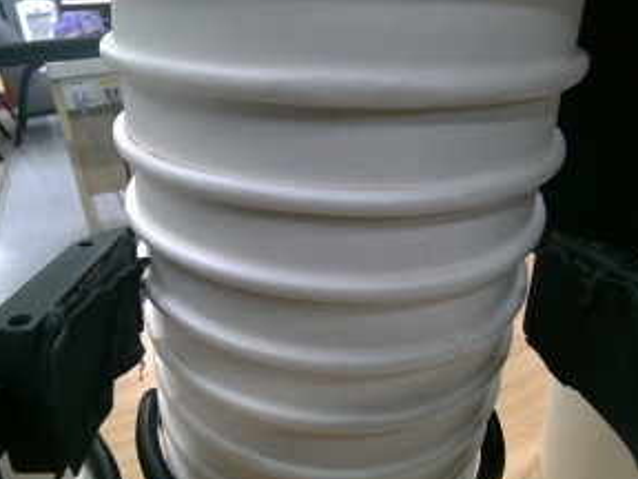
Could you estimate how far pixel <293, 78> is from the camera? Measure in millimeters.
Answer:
Its depth is about 50 mm.
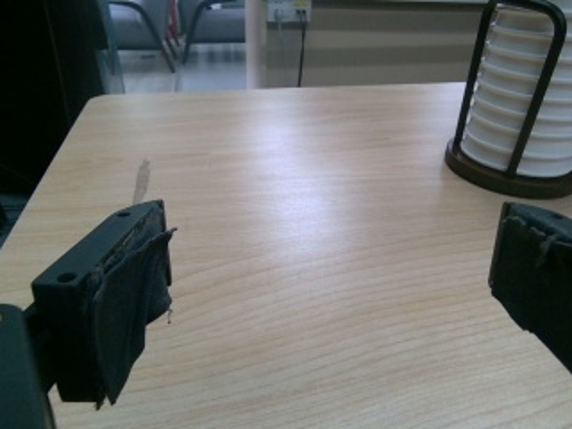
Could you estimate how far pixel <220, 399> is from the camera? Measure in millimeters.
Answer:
Its depth is about 153 mm.
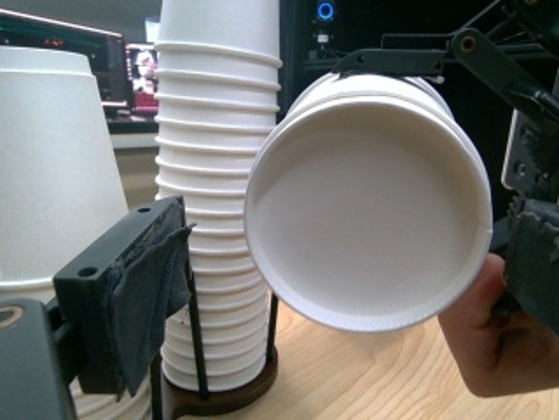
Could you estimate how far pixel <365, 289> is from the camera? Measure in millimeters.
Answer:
Its depth is about 85 mm.
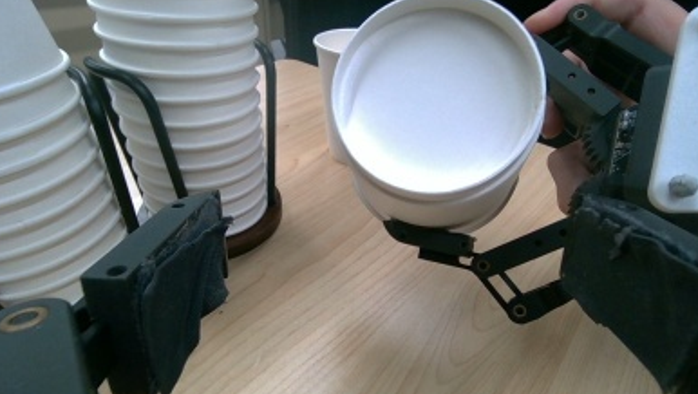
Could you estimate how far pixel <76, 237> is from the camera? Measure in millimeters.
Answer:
Its depth is about 192 mm.
